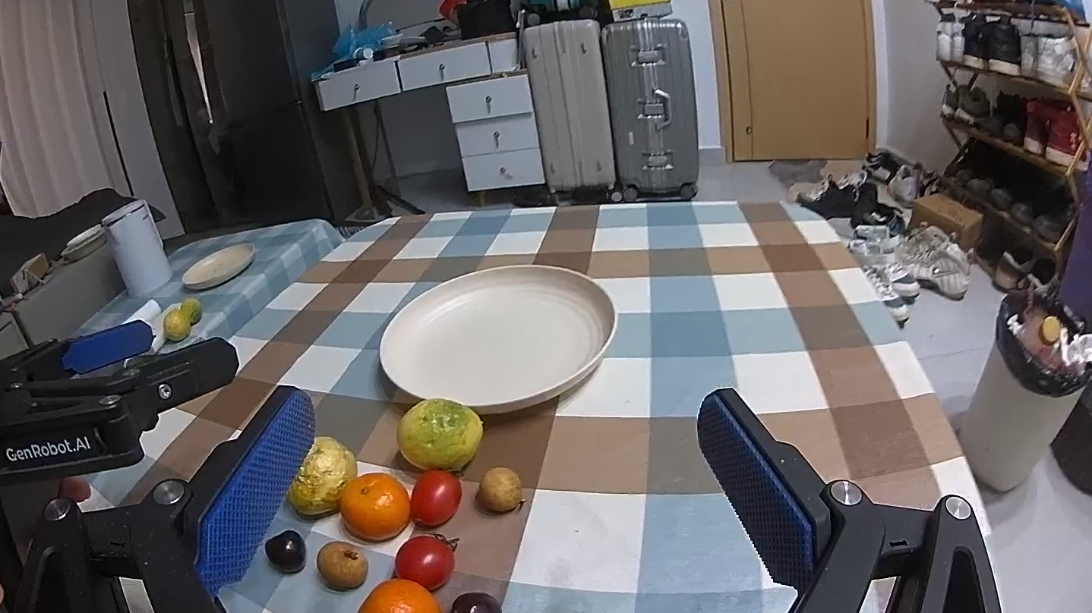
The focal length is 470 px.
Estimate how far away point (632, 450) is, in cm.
27.1
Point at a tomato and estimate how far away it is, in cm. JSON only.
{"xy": [436, 498], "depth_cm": 23.8}
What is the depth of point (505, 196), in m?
2.091
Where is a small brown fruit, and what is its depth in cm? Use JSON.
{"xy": [342, 563], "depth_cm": 19.9}
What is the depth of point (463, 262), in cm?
56.5
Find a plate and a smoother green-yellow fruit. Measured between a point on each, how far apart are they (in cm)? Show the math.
Plate: at (503, 337), depth ≈ 40.3 cm
Smoother green-yellow fruit: at (440, 433), depth ≈ 26.0 cm
Difference in the image plane ≈ 5.1 cm
Depth difference = 40.3 − 26.0 = 14.3 cm
Total distance = √(difference in the image plane² + depth difference²) = √(5.1² + 14.3²) = 15.2 cm
